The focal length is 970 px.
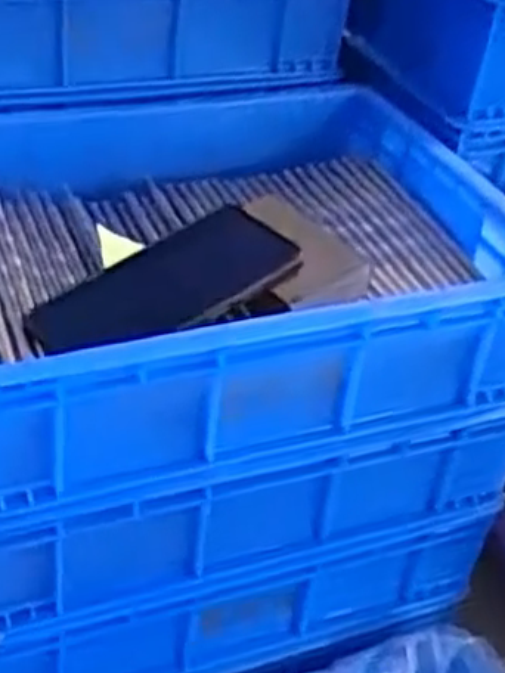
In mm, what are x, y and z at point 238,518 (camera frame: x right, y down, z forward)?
(-9, 117, 631)

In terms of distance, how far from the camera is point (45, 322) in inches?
22.74

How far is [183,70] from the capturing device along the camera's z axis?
816 millimetres

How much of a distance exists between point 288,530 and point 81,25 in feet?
1.378

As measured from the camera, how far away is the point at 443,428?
0.665 m

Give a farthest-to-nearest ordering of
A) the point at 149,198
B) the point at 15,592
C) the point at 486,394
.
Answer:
the point at 149,198
the point at 486,394
the point at 15,592

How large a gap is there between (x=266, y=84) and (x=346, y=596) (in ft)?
1.418

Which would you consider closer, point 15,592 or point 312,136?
point 15,592

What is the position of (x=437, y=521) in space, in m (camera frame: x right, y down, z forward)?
(0.135, 0.135, 0.729)

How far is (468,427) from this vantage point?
2.209 feet

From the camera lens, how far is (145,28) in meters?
0.773

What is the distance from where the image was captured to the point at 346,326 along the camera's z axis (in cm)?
56.6

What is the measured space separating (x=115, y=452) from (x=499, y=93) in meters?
0.437

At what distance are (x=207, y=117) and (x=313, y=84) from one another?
0.355 feet

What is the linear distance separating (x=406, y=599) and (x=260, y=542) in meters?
0.186

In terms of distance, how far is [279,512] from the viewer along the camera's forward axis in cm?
64.6

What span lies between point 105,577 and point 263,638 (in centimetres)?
18.0

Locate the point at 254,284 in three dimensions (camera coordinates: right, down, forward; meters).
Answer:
(0.001, -0.032, 0.580)

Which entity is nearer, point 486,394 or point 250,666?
point 486,394

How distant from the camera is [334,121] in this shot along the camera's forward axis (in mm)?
811

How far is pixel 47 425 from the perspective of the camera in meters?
0.520

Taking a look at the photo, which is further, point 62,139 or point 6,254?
point 62,139

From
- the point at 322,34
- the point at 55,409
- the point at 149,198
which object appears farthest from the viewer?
the point at 322,34
